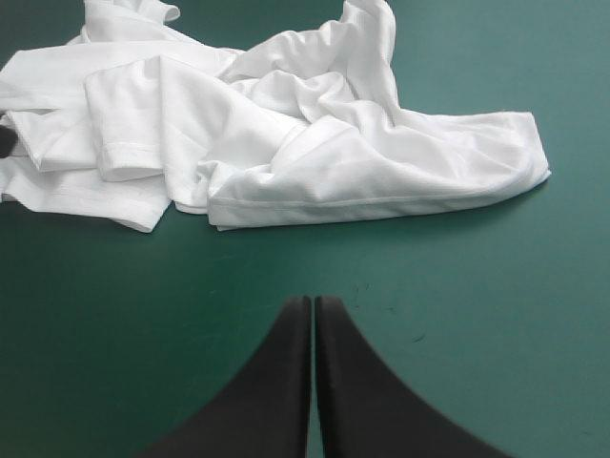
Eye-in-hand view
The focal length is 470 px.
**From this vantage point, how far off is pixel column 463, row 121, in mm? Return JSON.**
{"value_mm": 386}

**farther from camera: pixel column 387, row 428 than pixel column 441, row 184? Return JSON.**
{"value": false}

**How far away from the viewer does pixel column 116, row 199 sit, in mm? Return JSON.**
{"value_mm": 341}

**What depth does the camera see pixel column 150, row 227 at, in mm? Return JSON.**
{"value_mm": 324}

